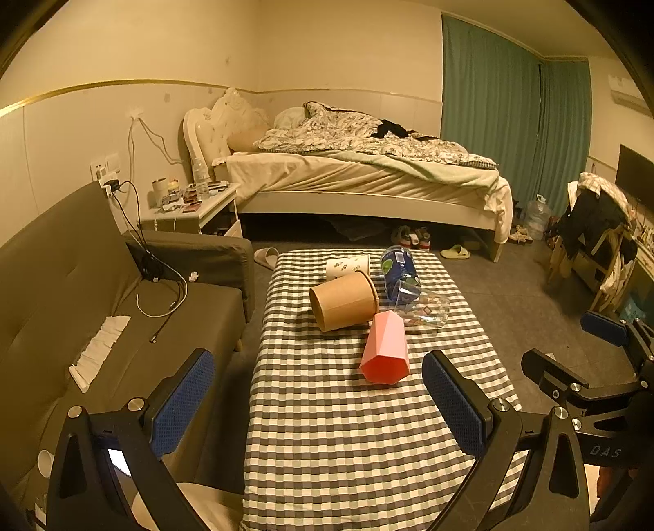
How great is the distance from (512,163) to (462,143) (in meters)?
0.826

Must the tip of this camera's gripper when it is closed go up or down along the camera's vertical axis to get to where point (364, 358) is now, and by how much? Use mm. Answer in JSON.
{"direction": "down", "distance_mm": 70}

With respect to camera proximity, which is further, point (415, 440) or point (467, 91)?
point (467, 91)

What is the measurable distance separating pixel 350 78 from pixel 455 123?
134.5 centimetres

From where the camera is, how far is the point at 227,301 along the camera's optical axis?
2.548 ft

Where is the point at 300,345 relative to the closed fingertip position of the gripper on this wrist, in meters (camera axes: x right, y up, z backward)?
(-0.026, -0.067, -0.249)

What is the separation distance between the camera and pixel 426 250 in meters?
1.580

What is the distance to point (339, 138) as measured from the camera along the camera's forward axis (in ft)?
4.767

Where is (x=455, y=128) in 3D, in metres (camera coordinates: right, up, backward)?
(1.661, 1.826, -2.284)

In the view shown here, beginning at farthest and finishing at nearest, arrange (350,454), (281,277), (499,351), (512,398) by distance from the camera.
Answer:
1. (499,351)
2. (281,277)
3. (512,398)
4. (350,454)

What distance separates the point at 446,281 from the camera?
0.513m

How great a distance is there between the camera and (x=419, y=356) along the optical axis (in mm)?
360

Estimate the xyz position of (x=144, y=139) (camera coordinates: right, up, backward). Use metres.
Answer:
(-0.865, 0.705, -0.891)

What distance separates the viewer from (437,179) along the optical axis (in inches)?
49.70

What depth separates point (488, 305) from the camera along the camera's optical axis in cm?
118.7

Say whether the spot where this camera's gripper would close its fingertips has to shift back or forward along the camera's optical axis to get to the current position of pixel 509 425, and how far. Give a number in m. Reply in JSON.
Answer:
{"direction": "back", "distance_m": 0.079}

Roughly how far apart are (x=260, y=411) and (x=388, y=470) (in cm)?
17.9

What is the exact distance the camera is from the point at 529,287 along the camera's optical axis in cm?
130.6

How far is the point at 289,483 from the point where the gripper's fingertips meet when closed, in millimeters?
214

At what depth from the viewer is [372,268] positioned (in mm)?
540

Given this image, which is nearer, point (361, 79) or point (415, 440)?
point (415, 440)

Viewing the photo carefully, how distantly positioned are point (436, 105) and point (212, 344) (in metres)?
3.113

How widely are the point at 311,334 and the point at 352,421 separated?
158 mm

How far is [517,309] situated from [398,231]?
0.953 metres

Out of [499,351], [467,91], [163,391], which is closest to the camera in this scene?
[163,391]

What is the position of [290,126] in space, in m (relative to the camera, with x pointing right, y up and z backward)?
(-0.200, 1.148, -1.633)
